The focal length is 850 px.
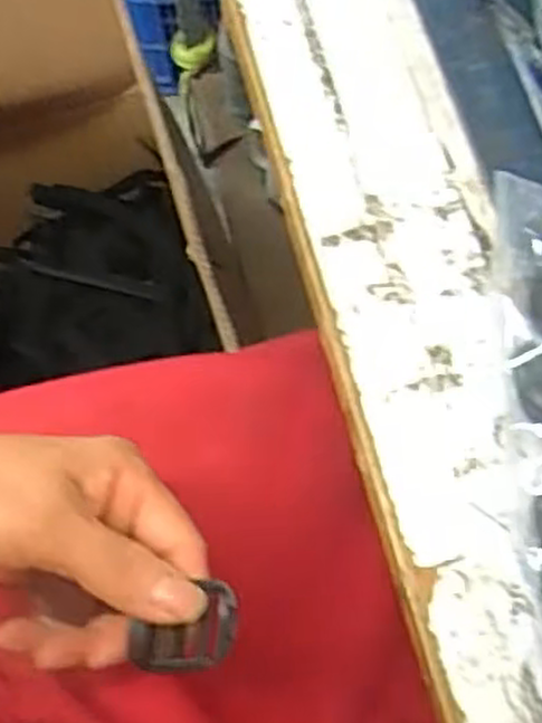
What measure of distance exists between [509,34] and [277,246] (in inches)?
24.91

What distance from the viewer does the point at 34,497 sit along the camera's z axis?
0.29 m

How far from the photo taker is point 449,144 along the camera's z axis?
411mm

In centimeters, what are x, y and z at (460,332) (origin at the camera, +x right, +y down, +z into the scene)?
(8.4, -1.3, 37.0)

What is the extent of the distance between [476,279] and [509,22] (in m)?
0.14

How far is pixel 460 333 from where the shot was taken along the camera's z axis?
1.213 ft

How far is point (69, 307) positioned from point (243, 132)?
30.7cm

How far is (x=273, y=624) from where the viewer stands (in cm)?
42.4

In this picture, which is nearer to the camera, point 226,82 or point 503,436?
point 503,436

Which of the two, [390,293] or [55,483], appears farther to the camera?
[390,293]

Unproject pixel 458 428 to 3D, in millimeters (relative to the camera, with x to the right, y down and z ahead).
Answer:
(80, 29, 354)

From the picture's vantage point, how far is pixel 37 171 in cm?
105.1

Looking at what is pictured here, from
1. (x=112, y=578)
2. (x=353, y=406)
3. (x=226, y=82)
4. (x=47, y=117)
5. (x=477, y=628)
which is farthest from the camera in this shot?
(x=226, y=82)

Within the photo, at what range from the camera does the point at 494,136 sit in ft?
1.34

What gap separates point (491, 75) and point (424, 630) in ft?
0.89

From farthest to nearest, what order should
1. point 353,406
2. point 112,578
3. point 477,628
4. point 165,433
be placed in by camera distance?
point 165,433 > point 353,406 > point 477,628 > point 112,578

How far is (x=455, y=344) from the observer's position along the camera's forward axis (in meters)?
0.37

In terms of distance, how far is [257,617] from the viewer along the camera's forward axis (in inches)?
16.60

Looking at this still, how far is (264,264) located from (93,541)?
0.78 m

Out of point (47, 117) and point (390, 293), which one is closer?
point (390, 293)

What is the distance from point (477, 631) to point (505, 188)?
0.576 feet

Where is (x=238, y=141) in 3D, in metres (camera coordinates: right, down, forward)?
(-0.039, -0.275, 1.069)

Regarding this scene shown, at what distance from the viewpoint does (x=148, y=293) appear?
1084mm
